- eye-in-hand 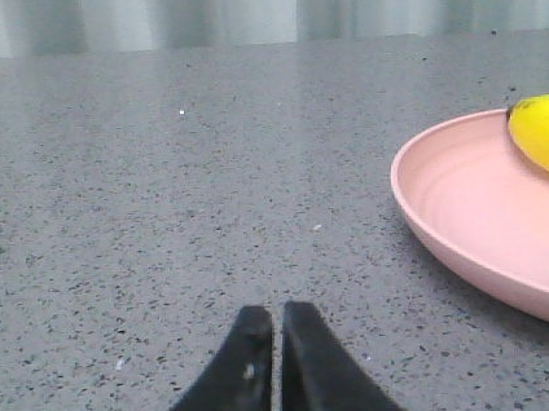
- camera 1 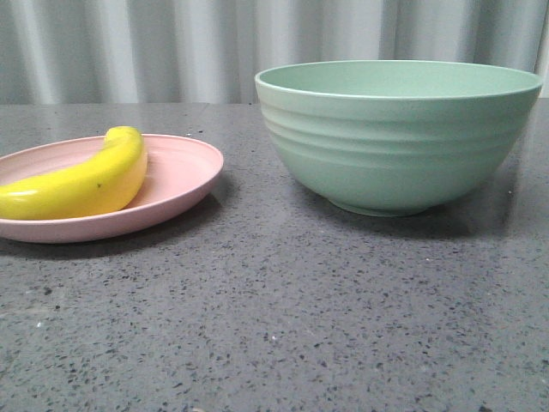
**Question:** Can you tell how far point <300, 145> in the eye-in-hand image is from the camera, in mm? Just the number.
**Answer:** 409

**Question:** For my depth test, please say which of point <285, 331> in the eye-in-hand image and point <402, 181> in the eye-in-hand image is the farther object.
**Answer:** point <402, 181> in the eye-in-hand image

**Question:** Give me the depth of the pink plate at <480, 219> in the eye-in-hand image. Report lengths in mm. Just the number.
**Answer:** 305

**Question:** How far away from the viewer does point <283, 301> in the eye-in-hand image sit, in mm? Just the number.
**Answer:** 257

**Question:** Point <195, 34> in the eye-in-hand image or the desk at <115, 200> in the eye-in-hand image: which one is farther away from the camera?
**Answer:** point <195, 34> in the eye-in-hand image

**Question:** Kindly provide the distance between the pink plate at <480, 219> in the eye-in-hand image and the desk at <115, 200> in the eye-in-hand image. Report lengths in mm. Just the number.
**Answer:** 190

